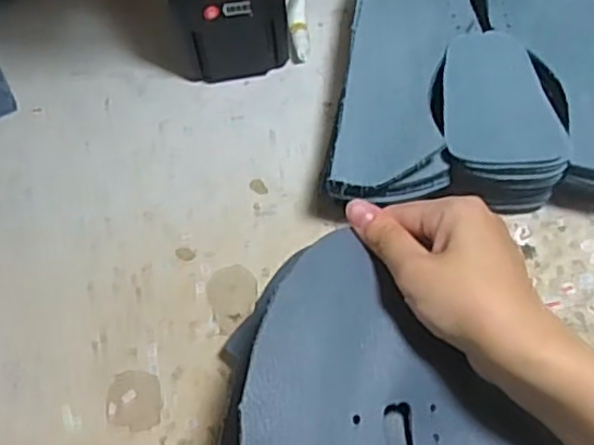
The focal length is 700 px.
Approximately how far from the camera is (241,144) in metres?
0.469

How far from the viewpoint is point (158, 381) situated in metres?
0.388

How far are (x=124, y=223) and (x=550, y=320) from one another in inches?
10.19

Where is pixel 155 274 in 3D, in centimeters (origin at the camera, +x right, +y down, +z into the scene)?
(-8.6, 3.1, 42.3)

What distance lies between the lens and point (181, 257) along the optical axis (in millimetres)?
427

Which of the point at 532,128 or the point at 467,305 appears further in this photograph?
the point at 532,128

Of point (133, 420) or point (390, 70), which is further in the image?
point (390, 70)

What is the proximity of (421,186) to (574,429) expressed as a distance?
0.486ft

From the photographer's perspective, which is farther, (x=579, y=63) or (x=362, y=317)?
(x=579, y=63)

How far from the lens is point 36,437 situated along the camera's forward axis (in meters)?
0.374

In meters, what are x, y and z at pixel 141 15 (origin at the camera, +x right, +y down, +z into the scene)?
(-0.125, -0.167, 0.549)

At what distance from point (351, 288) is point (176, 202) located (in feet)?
0.491

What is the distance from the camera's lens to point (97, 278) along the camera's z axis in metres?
0.423

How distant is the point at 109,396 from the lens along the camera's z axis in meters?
0.385

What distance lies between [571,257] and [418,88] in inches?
5.18

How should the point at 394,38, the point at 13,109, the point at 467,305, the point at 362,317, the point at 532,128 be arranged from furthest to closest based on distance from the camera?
the point at 13,109, the point at 394,38, the point at 532,128, the point at 362,317, the point at 467,305

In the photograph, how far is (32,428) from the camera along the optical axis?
0.377m

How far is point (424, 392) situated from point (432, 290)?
55mm

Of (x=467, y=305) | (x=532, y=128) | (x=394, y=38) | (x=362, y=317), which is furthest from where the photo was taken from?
(x=394, y=38)

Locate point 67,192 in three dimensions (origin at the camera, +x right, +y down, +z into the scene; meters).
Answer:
(-0.152, -0.020, 0.458)

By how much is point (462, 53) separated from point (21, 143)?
304mm

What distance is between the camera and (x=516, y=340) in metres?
0.306

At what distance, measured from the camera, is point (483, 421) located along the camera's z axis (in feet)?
1.133
